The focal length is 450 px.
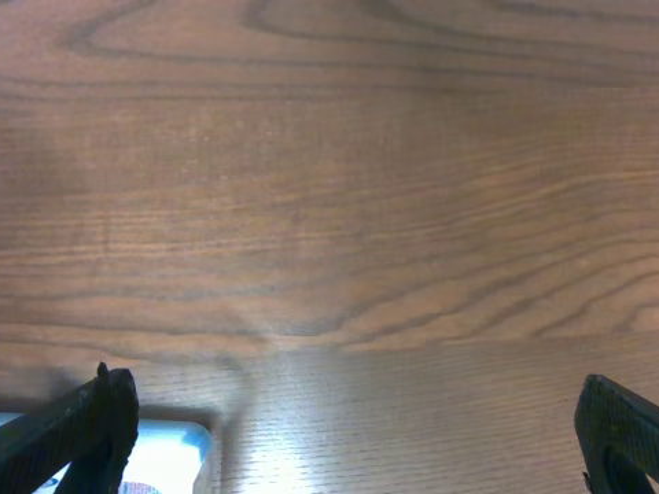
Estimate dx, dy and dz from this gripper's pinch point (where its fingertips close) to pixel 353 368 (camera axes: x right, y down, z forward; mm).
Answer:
(13, 55, 235)

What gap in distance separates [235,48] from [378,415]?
0.297m

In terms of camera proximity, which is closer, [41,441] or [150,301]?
[41,441]

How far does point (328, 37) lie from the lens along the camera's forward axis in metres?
0.342

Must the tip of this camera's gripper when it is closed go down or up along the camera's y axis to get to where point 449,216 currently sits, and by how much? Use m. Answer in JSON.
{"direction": "up", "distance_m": 0.058}

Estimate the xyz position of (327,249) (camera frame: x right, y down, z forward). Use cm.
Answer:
(-0.1, 0.2, 33.4)

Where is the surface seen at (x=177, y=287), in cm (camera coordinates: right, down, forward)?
(-11.1, 3.0, 33.5)

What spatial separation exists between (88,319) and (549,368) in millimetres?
345

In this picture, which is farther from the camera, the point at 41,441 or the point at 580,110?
the point at 580,110

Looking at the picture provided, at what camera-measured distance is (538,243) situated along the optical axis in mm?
331

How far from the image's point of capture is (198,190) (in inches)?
13.33

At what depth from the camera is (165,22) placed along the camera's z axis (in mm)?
345

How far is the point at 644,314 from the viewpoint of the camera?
1.072 feet

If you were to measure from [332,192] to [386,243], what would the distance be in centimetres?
5.6

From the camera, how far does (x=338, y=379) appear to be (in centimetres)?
33.0

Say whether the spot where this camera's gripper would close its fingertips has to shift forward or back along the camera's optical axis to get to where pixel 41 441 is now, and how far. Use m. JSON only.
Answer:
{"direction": "back", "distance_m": 0.024}

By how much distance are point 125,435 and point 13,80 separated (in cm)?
35.7

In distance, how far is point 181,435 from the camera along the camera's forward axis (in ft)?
1.002

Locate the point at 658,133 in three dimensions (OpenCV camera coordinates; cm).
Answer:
(26.0, -8.9, 33.3)

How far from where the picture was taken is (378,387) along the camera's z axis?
0.329 meters

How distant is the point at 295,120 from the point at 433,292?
167 mm

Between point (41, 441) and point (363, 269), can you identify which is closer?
point (41, 441)

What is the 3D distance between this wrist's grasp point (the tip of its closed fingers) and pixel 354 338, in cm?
23.9

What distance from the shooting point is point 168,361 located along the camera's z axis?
333 mm

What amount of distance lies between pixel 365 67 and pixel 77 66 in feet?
0.715
